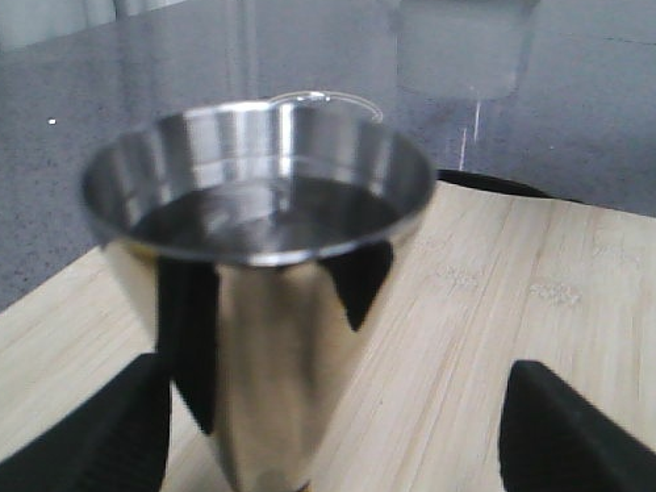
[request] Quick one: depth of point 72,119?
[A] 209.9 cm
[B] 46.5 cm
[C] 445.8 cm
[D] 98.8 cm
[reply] [B] 46.5 cm
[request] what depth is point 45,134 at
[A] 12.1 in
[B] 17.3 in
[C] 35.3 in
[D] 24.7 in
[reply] [B] 17.3 in
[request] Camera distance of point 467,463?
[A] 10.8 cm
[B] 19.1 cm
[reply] [B] 19.1 cm
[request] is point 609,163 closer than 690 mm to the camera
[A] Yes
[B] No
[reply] [A] Yes
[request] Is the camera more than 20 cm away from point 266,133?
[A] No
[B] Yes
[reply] [A] No
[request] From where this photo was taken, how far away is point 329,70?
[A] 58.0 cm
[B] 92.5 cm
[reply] [A] 58.0 cm
